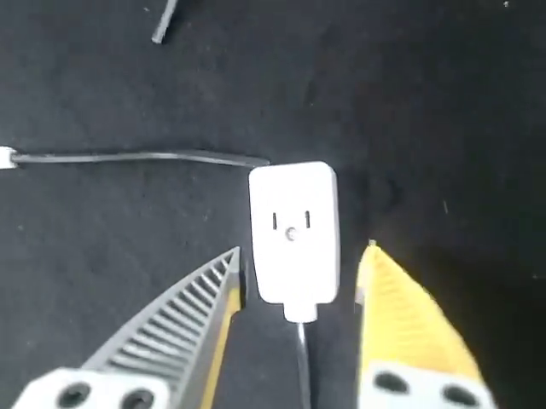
**Question:** Depth-wise, the point at column 530, row 153 or the point at column 117, row 219: which comes first? Answer in a sentence.
**Answer:** Comparing the point at column 530, row 153 and the point at column 117, row 219, the smaller distance from the camera belongs to the point at column 530, row 153.

**Question:** Depth-wise, the point at column 444, row 170 or the point at column 164, row 188: which comes first? Answer in a sentence.
**Answer:** Comparing the point at column 444, row 170 and the point at column 164, row 188, the smaller distance from the camera belongs to the point at column 444, row 170.

**Question:** Depth-wise, the point at column 386, row 155 or the point at column 57, row 311: which comes first? Answer in a sentence.
**Answer:** Comparing the point at column 386, row 155 and the point at column 57, row 311, the smaller distance from the camera belongs to the point at column 386, row 155.

**Question:** From where this photo was taken, how far away is the point at column 153, row 204? Roughly is fine. Answer in a sentence.
**Answer:** Measured from the camera, the point at column 153, row 204 is 165 mm away.

**Question:** Between the point at column 164, row 188 and the point at column 530, row 153, how far is it? Roughly is fine. Answer in a sentence.
**Answer:** From the point at column 530, row 153 to the point at column 164, row 188 it is 135 mm.

